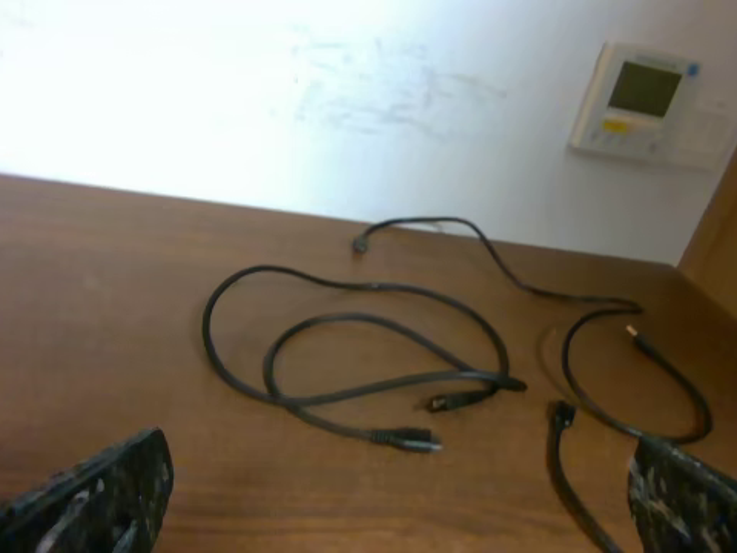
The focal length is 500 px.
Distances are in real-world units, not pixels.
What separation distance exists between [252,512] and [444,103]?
1.536 feet

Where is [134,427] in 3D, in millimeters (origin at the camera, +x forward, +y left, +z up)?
(306, 139, -90)

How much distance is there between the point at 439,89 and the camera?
0.564 m

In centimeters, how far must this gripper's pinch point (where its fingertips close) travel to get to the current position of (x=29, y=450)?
27.4

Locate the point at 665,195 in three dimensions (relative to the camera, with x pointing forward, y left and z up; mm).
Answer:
(653, -408, 111)

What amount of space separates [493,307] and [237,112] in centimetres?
35.1

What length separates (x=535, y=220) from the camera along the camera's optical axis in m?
0.657

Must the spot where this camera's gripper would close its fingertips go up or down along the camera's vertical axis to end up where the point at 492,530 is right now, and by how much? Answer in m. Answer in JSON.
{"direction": "down", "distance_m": 0.112}

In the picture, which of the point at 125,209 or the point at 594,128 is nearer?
the point at 125,209

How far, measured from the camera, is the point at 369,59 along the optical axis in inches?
21.31

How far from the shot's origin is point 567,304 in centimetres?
54.2

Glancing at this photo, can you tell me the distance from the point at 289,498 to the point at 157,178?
1.440 ft

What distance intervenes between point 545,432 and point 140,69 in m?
0.523

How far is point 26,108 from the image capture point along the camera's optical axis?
1.783 ft

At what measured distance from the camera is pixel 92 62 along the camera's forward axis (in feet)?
1.721

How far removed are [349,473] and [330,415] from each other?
1.90 inches

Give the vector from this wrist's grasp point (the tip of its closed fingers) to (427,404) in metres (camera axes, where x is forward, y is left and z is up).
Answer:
(0.270, -0.037, -0.060)

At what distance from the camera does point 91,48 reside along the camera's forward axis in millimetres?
518

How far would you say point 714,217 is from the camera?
658 millimetres

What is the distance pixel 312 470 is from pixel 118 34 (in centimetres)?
47.0

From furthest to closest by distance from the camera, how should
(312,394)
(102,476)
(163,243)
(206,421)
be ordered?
(163,243) > (312,394) > (206,421) > (102,476)

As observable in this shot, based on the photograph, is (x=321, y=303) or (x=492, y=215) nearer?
(x=321, y=303)

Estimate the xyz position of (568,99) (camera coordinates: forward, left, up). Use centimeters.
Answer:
(57.8, -24.0, 21.3)

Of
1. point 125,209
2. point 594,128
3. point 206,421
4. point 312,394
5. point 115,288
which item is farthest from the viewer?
point 594,128

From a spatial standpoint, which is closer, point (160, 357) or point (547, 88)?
point (160, 357)

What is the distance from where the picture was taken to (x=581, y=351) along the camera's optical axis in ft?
1.526

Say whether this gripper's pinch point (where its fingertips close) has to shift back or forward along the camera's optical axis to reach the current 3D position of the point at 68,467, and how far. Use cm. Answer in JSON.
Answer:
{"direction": "forward", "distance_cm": 18.2}
